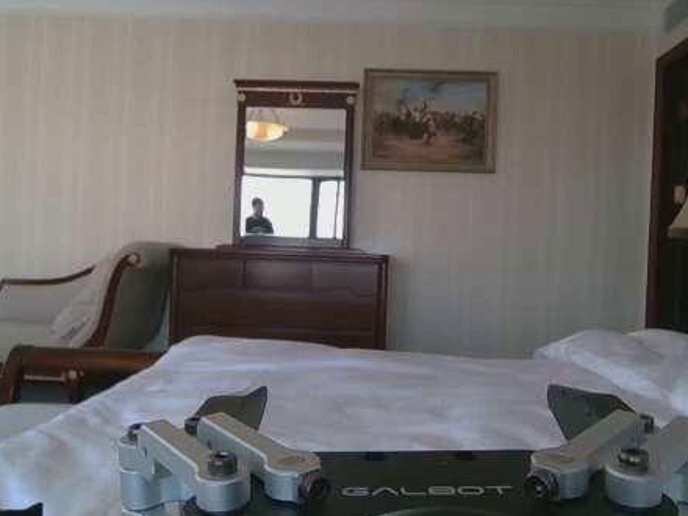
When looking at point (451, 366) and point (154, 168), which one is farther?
point (154, 168)

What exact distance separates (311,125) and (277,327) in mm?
1224

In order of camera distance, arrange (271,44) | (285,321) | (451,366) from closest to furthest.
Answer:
(451,366), (285,321), (271,44)

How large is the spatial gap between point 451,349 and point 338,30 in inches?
79.53

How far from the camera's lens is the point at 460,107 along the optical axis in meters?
3.631

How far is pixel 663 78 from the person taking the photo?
339.5 cm

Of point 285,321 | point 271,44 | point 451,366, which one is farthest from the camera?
point 271,44

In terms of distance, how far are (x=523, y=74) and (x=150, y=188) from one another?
7.644 ft

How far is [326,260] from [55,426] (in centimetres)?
227.7

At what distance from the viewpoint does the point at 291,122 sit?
12.012 ft

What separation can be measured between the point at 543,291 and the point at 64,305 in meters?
2.814

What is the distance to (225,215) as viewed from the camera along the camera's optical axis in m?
3.740

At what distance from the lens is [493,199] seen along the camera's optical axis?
3634 millimetres

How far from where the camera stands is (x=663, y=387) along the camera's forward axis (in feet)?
3.958

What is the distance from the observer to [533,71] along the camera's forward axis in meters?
3.608

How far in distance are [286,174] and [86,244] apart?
4.231ft

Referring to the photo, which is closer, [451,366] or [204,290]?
[451,366]

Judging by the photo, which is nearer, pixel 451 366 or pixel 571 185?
pixel 451 366

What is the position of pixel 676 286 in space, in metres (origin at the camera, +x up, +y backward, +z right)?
(-0.164, -3.387, 1.879)

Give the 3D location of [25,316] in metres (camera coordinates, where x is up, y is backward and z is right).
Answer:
(-0.343, -3.679, -1.856)

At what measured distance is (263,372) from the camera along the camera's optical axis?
52.17 inches

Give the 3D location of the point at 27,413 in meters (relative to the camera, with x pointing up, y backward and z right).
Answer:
(-0.405, -1.637, -0.823)

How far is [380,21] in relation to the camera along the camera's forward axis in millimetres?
3662
